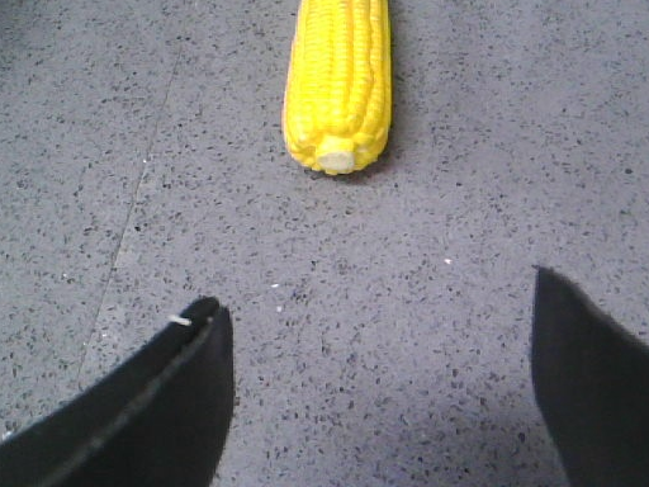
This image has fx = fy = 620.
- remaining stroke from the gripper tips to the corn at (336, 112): 0.165m.
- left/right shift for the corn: Left 0.021m.
